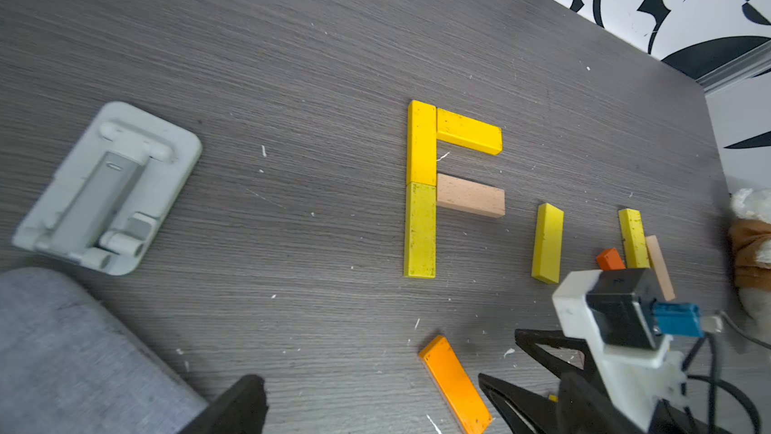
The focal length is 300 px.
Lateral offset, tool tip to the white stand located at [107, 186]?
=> Left: 7.8 inches
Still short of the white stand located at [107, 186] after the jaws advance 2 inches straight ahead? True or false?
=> True
